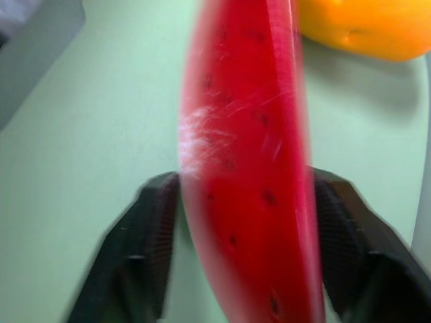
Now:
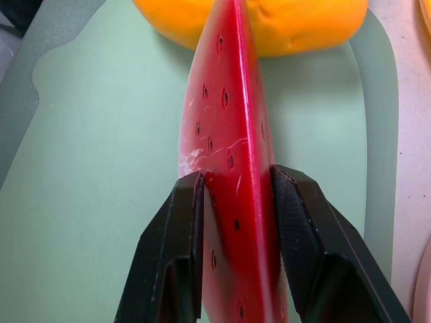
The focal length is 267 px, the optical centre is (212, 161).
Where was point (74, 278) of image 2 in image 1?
[77, 224]
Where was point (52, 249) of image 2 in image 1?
[60, 186]
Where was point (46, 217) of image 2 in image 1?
[61, 149]
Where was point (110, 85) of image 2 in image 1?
[162, 30]
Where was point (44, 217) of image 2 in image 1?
[60, 149]
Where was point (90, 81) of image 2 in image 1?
[142, 21]
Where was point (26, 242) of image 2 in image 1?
[32, 171]
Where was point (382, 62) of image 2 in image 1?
out of view
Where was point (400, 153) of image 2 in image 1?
out of view
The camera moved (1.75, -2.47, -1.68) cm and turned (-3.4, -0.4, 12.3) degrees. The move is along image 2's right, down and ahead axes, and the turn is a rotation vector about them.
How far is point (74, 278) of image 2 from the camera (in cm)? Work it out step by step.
Match in image 1: (77, 224)
Lens distortion: small
With the camera's turn undone = (77, 224) rotated by (3.4, 0.4, -12.3) degrees = (96, 234)
Parallax in y = 234 - 278 = -44 px
Pixels from centre = 234 - 161 = 73 px
Depth = (focal length · move down - pixels from centre · move ahead) / parallax = (267 · (-2.47) - 73 · (-1.68)) / (-44) = (-659.49 - (-122.64)) / (-44) = -536.85 / (-44) = 12.2 cm
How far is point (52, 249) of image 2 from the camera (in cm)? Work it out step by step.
Match in image 1: (60, 186)
Lens distortion: small
With the camera's turn undone = (60, 186) rotated by (3.4, 0.4, -12.3) degrees = (71, 201)
Parallax in y = 201 - 249 = -48 px
Pixels from centre = 201 - 161 = 40 px
Depth = (focal length · move down - pixels from centre · move ahead) / parallax = (267 · (-2.47) - 40 · (-1.68)) / (-48) = (-659.49 - (-67.2)) / (-48) = -592.29 / (-48) = 12.3 cm
